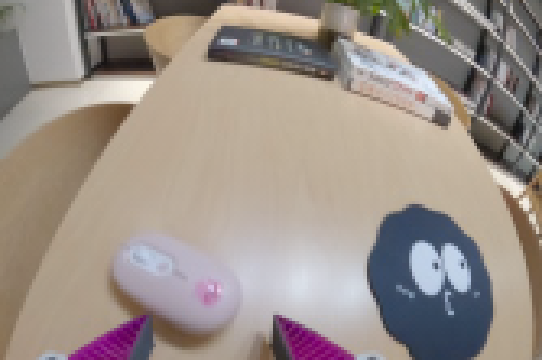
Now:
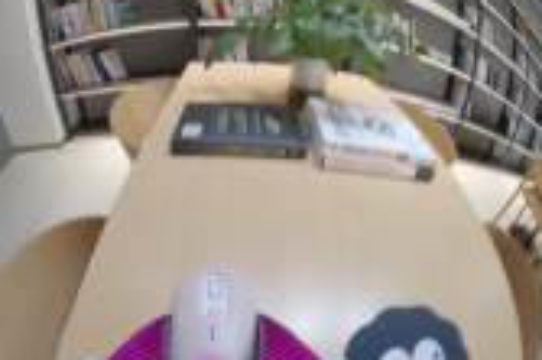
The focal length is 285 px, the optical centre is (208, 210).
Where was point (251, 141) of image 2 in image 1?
[284, 55]
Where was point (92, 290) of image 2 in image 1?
[119, 149]
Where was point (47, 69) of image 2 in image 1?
[74, 9]
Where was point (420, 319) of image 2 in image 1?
[444, 226]
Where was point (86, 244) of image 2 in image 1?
[106, 130]
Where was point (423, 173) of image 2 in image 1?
[440, 118]
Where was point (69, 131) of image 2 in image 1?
[89, 70]
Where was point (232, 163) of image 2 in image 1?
[264, 72]
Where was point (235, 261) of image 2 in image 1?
[268, 137]
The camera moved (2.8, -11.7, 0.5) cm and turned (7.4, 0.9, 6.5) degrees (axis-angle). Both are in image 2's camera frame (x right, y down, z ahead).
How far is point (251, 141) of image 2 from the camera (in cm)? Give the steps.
Same point in image 1: (284, 55)
Lens distortion: too large to triangulate
Estimated depth: about 49.1 cm
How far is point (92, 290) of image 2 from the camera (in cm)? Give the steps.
Same point in image 1: (119, 149)
Lens distortion: too large to triangulate
Estimated depth: about 32.3 cm
